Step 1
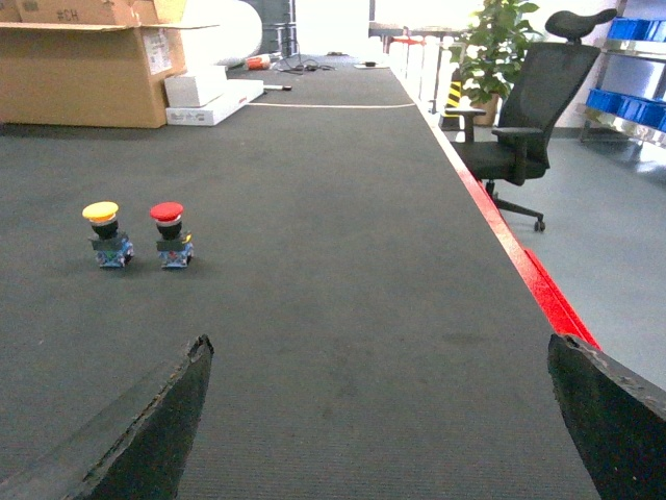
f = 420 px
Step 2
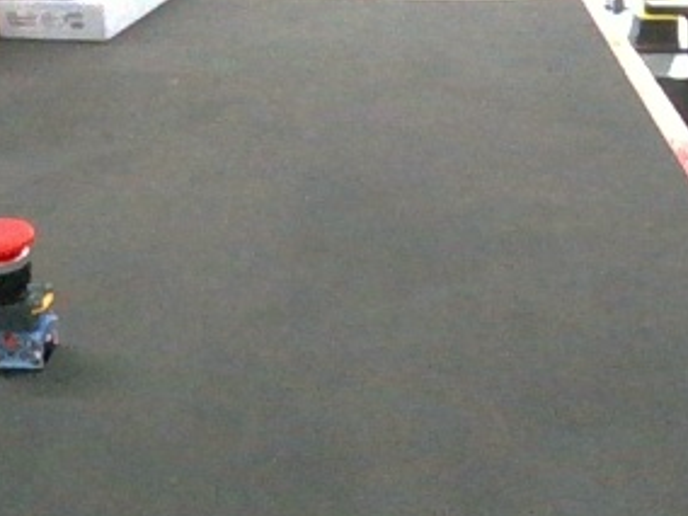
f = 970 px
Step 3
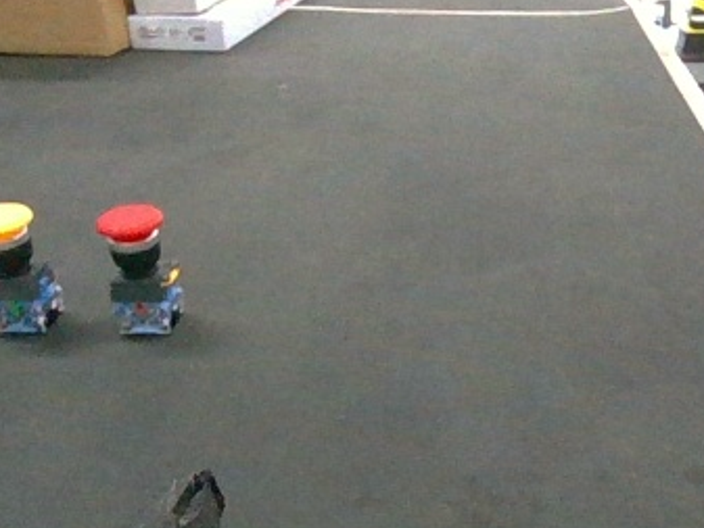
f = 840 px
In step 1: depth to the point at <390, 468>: 31 centimetres
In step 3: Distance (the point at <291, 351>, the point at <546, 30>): 93 centimetres
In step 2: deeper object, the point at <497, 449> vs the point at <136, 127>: the point at <136, 127>
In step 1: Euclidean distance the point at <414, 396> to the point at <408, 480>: 8 centimetres
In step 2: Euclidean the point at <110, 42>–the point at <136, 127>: 31 centimetres
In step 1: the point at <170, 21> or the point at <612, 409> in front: the point at <612, 409>
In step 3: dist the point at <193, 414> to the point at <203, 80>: 70 centimetres
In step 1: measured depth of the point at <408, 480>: 30 centimetres
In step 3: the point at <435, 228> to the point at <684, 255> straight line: 20 centimetres
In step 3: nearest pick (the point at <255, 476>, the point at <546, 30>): the point at <255, 476>
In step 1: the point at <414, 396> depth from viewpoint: 36 centimetres
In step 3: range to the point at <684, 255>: 63 centimetres
